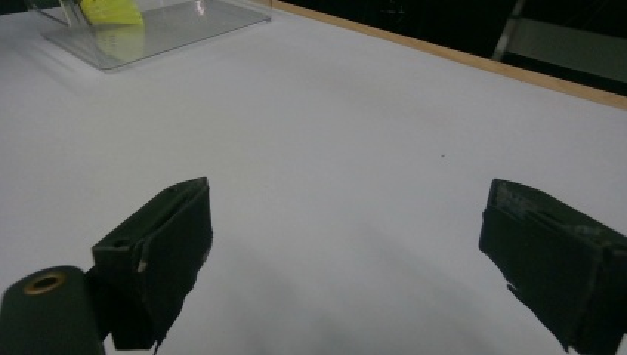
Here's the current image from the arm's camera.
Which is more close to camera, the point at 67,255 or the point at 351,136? point at 67,255
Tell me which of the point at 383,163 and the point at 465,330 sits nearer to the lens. point at 465,330
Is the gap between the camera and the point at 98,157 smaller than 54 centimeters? Yep.
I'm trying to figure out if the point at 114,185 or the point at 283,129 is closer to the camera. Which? point at 114,185
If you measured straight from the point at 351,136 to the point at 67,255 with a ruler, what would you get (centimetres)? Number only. 20.0
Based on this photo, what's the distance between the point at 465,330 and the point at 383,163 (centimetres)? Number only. 12.3
